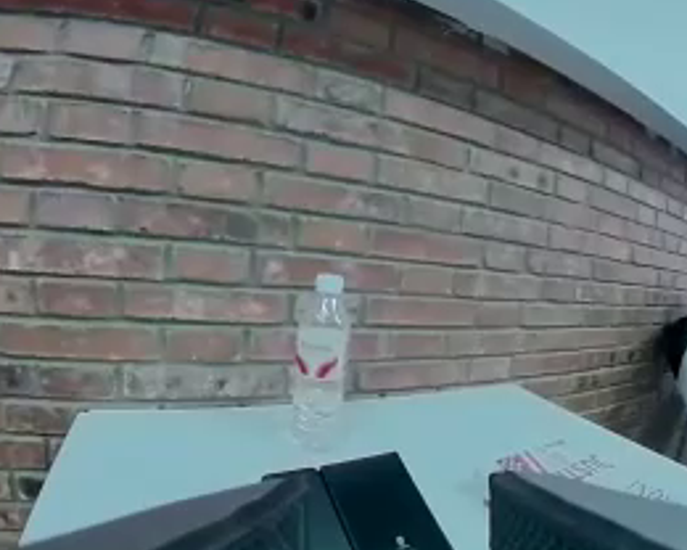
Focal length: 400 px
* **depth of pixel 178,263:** 56.0cm
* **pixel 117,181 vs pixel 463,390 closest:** Pixel 117,181
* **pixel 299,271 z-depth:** 62.2cm
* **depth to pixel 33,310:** 49.5cm
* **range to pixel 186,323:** 57.2cm
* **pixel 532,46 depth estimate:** 63.7cm
